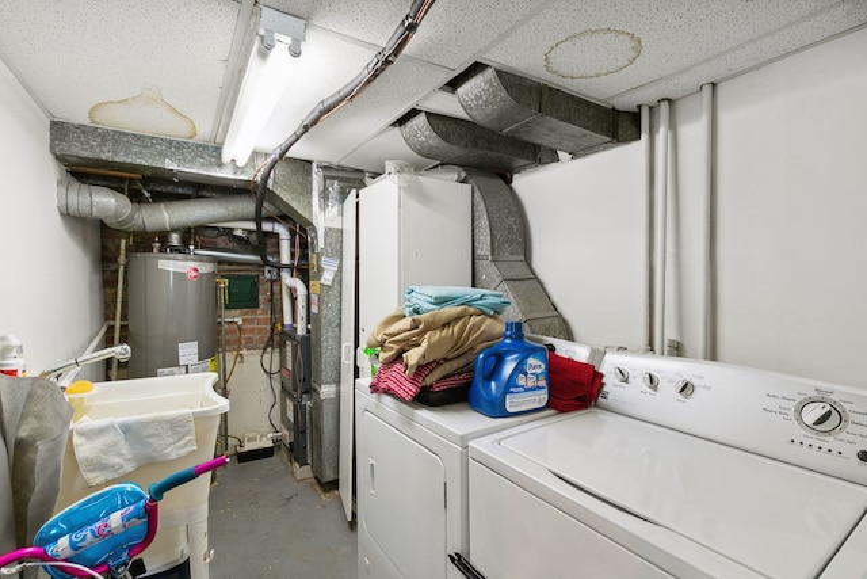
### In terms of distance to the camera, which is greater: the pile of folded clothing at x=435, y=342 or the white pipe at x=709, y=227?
Farther: the white pipe

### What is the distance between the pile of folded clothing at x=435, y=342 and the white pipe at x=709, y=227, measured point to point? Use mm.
1099 millimeters or so.

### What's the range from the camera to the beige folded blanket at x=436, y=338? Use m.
Maybe 1.487 meters.

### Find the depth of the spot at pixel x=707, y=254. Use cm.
Roughly 170.5 centimeters.

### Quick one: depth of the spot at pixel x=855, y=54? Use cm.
That's 141.9 centimeters.

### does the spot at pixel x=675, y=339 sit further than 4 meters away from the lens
No

